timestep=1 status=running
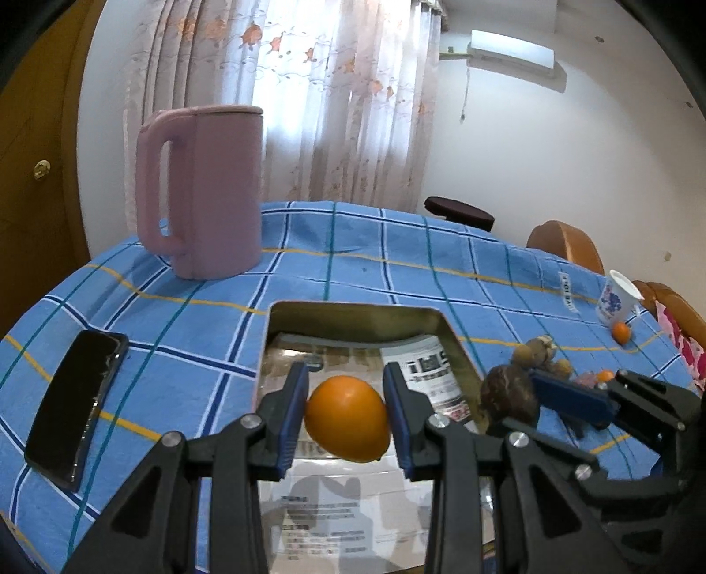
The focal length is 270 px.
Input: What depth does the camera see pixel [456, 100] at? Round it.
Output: 185 cm
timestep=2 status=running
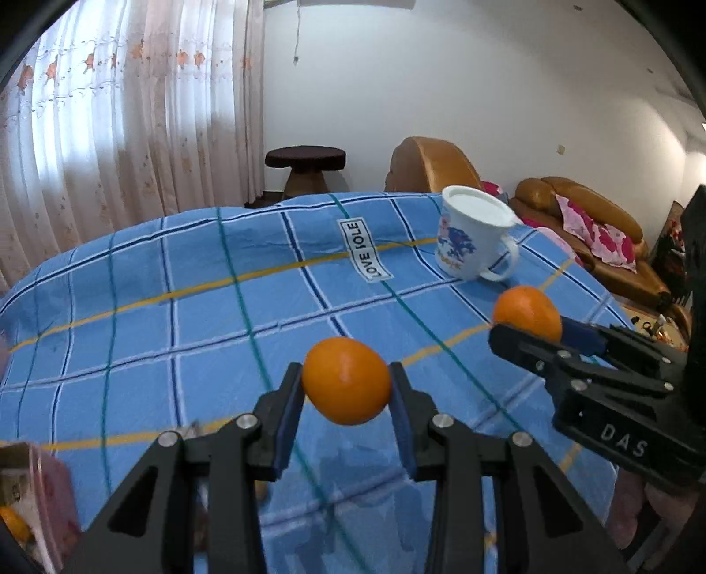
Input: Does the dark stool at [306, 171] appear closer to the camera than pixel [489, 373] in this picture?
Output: No
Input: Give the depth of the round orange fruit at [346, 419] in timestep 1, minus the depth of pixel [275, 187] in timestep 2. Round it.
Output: -217 cm
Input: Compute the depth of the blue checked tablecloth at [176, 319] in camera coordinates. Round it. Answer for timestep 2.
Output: 24 cm
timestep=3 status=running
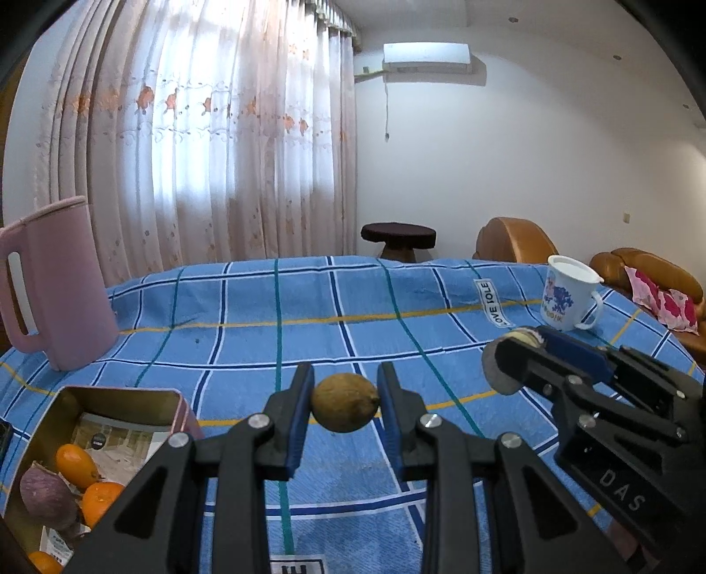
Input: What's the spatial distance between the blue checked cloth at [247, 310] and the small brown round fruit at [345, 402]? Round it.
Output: 28 cm
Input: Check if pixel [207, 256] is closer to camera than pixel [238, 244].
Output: Yes
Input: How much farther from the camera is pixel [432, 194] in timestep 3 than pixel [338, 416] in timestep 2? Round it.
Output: 216 cm
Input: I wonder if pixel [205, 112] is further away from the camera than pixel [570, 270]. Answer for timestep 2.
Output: Yes
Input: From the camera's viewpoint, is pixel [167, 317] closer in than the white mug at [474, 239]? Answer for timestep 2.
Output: Yes
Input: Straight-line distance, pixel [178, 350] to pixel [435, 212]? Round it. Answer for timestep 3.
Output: 244 cm
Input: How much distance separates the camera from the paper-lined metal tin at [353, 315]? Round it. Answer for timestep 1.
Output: 23 cm
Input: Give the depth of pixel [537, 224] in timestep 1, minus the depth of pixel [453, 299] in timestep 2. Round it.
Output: 169 cm
